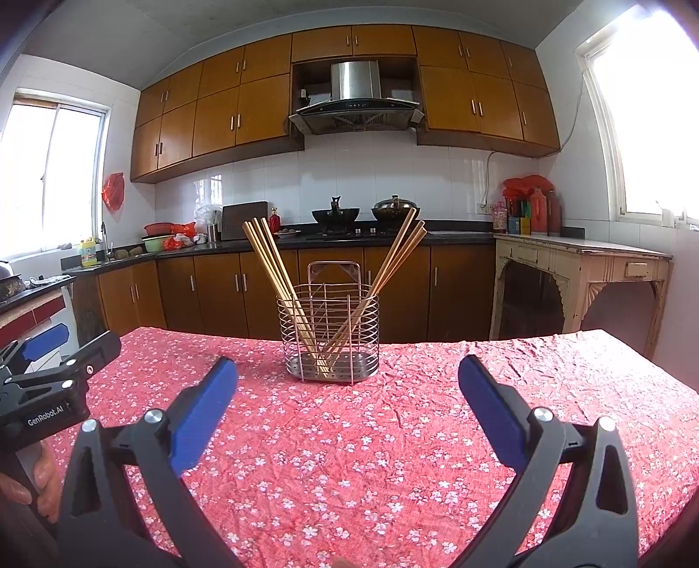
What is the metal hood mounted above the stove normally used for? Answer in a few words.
Drawing away cooking smoke and steam

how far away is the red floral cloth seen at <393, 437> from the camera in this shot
0.26 metres.

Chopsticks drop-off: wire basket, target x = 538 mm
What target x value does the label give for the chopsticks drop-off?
The label gives a target x of 538 mm.

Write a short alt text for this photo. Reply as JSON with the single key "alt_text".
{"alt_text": "A kitchen with brown cabinets, seen from behind an open gripper over a table with a floral cloth"}

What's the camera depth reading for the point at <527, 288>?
1.37 metres.

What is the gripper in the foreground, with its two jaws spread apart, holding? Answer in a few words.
Nothing, it is empty

